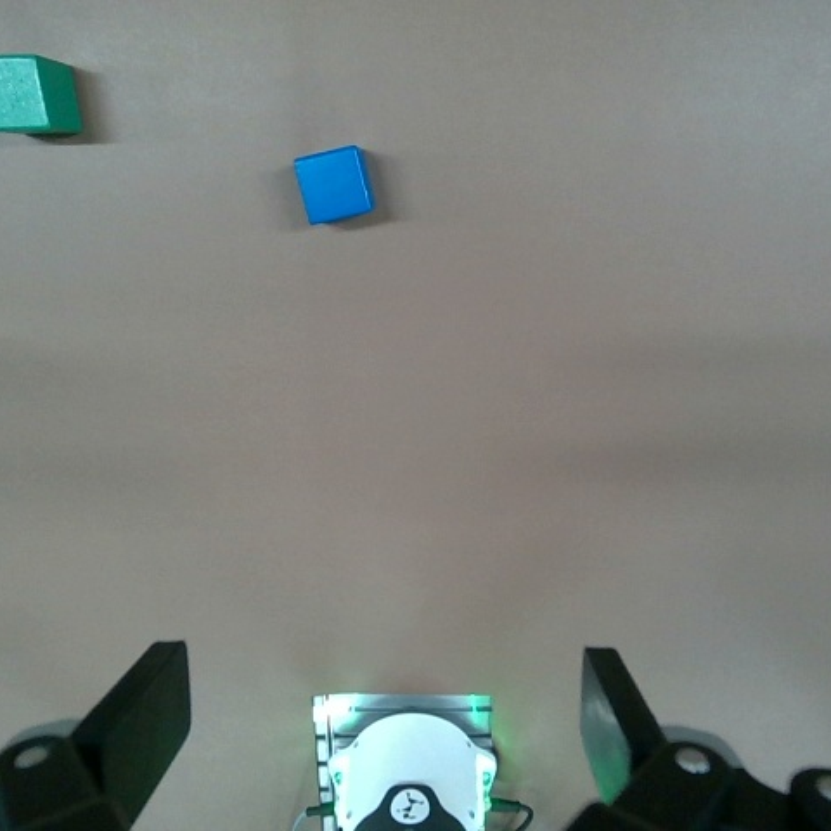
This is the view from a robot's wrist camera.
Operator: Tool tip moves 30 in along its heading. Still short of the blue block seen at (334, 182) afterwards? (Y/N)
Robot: N
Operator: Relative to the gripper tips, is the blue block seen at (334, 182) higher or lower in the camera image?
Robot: higher
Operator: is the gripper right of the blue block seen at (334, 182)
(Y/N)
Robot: Y
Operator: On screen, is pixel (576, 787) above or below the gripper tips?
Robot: below
